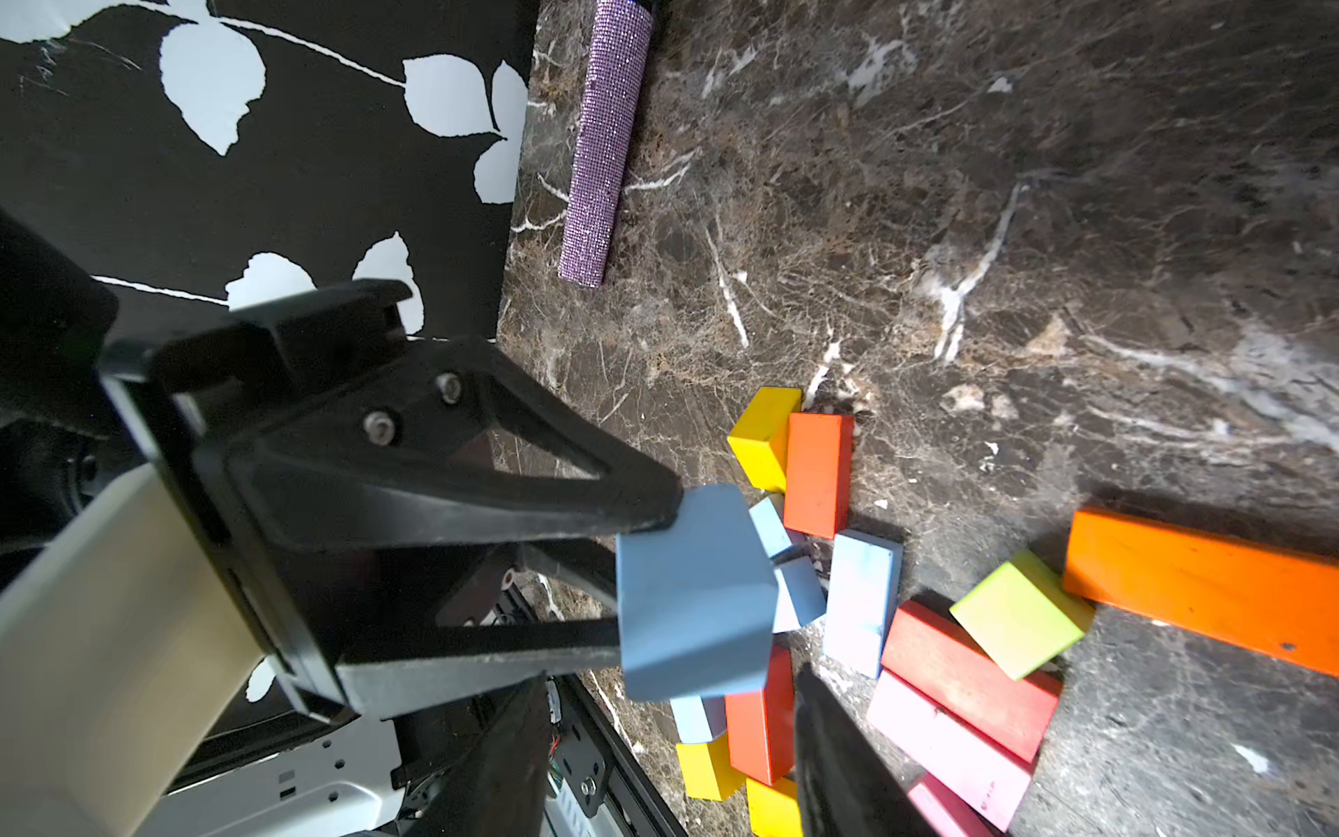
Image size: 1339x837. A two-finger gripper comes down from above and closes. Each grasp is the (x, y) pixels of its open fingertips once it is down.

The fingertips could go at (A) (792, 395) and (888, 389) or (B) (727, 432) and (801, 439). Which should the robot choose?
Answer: B

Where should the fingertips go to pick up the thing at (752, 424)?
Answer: [[716, 436], [815, 442]]

